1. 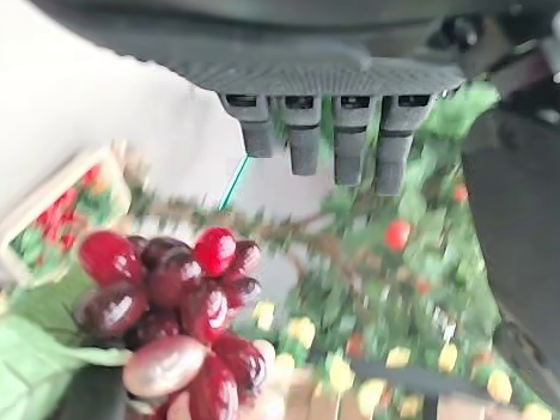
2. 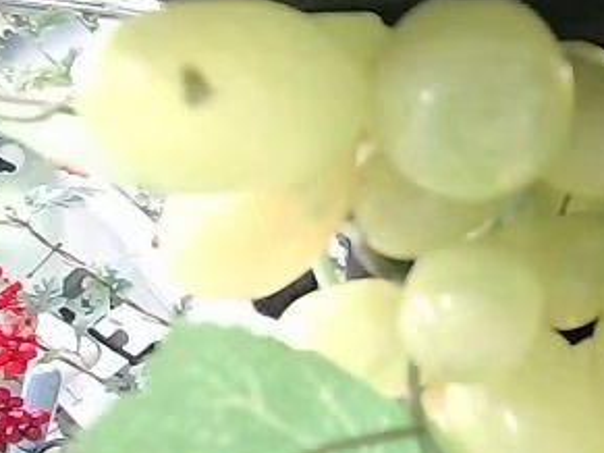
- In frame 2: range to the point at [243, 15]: 6.6 cm
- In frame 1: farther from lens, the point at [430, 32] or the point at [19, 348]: the point at [19, 348]
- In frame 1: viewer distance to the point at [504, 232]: 7.5 cm
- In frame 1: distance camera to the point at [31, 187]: 112.5 cm
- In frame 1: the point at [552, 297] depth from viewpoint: 7.1 cm
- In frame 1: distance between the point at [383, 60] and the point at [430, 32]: 0.9 cm
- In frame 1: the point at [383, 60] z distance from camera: 6.2 cm
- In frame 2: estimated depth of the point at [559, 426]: 7.3 cm
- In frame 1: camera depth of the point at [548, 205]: 6.3 cm
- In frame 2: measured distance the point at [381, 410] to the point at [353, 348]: 1.5 cm
